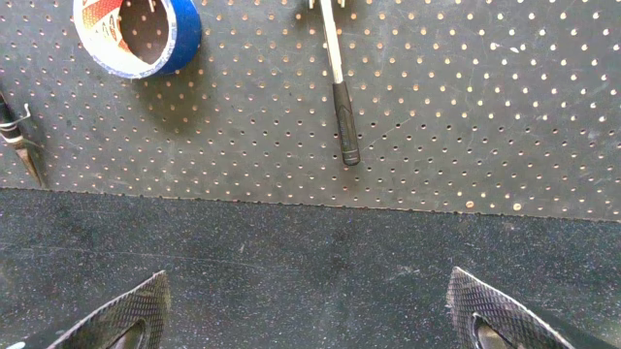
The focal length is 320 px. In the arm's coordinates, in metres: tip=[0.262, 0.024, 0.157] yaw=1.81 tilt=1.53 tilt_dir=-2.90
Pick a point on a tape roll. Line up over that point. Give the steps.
Tape roll: pixel (119, 62)
Spot straight below the gripper: below the image
Gap right in the image ≈ -0.181 m
Gap up in the image ≈ 0.233 m
Image right, in the arm's axes = (cos(yaw), sin(yaw)) = (cos(1.81), sin(1.81)) = (-0.237, 0.972)
Image up, in the arm's axes = (-sin(yaw), cos(yaw)) = (-0.972, -0.237)
Move = gap right · image right + gap up · image up = -0.181 · (-0.237, 0.972) + 0.233 · (-0.972, -0.237) = (-0.184, -0.231) m
New position = tip + move = (0.262, 0.024) + (-0.184, -0.231) = (0.078, -0.207) m
Distance to move = √((-0.184)² + (-0.231)²) = 0.295 m
Lined up before the move (within 0.02 m)? 0.295 ≥ 0.02, so no
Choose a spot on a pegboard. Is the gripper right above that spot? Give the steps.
Pegboard: pixel (481, 78)
Spot straight below the gripper: below the image
Gap right in the image ≈ 0.159 m
Gap up in the image ≈ 0.240 m
Image right, in the arm's axes = (cos(yaw), sin(yaw)) = (cos(1.81), sin(1.81)) = (-0.237, 0.972)
Image up, in the arm's axes = (-sin(yaw), cos(yaw)) = (-0.972, -0.237)
Move = gap right · image right + gap up · image up = 0.159 · (-0.237, 0.972) + 0.240 · (-0.972, -0.237) = (-0.271, 0.098) m
New position = tip + move = (0.262, 0.024) + (-0.271, 0.098) = (-0.009, 0.122) m
Distance to move = √((-0.271)² + 0.098²) = 0.288 m
Lined up (within 0.02 m)? 0.288 ≥ 0.02, so no
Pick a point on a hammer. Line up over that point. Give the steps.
Hammer: pixel (350, 150)
Spot straight below the gripper: below the image
Gap right in the image ≈ 0.038 m
Gap up in the image ≈ 0.222 m
Image right, in the arm's axes = (cos(yaw), sin(yaw)) = (cos(1.81), sin(1.81)) = (-0.237, 0.972)
Image up, in the arm's axes = (-sin(yaw), cos(yaw)) = (-0.972, -0.237)
Move = gap right · image right + gap up · image up = 0.038 · (-0.237, 0.972) + 0.222 · (-0.972, -0.237) = (-0.225, -0.016) m
New position = tip + move = (0.262, 0.024) + (-0.225, -0.016) = (0.037, 0.008) m
Distance to move = √((-0.225)² + (-0.016)²) = 0.226 m
Lined up before the move (within 0.02 m)? 0.226 ≥ 0.02, so no
